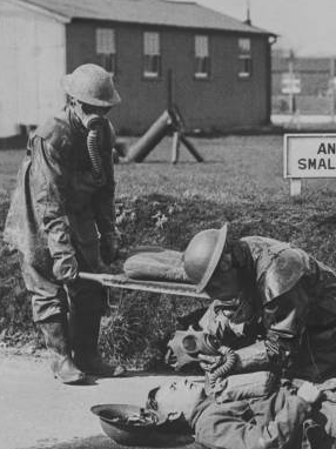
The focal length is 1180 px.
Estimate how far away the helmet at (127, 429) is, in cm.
632.4
